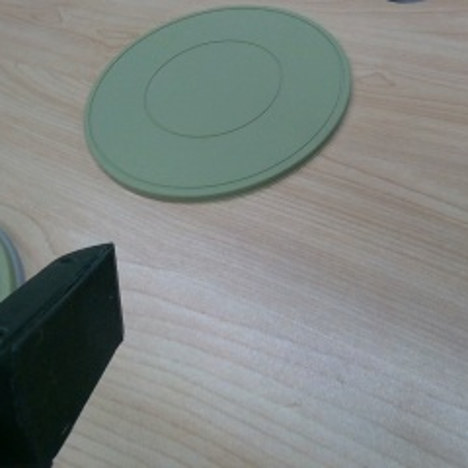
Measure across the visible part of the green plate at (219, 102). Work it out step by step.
Physical size ≈ 15.9 cm
Edge pixels: (89, 146), (346, 60)
Size in the image = sqrt((346 - 89)^2 + (146 - 60)^2) = 271 px
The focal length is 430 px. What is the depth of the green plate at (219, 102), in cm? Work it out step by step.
Depth = focal length * physical size / size in the image = 430 * 15.9 / 271 = 25.2 cm
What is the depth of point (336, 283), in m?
0.18
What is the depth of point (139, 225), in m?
0.21
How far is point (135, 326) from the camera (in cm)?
18.8
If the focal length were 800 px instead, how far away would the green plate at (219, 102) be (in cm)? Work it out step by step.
Depth = focal length * physical size / size in the image = 800 * 15.9 / 271 = 46.9 cm
